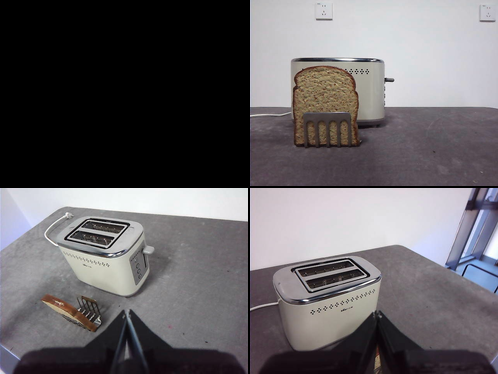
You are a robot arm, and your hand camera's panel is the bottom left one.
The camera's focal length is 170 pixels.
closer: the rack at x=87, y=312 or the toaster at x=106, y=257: toaster
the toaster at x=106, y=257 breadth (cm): 27
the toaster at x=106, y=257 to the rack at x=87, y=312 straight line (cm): 20
